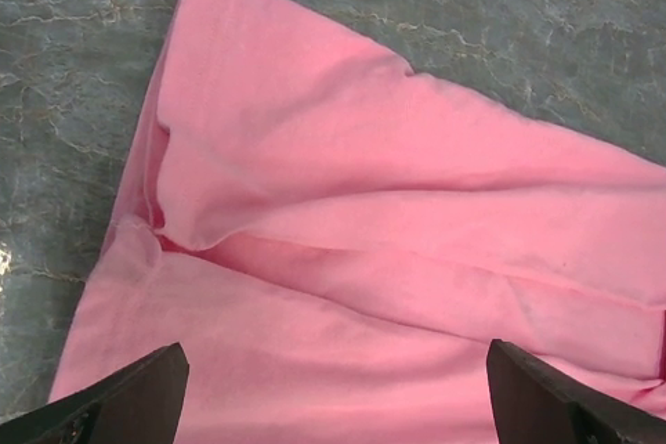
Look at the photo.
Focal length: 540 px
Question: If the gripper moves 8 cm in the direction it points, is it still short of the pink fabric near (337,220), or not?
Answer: Yes

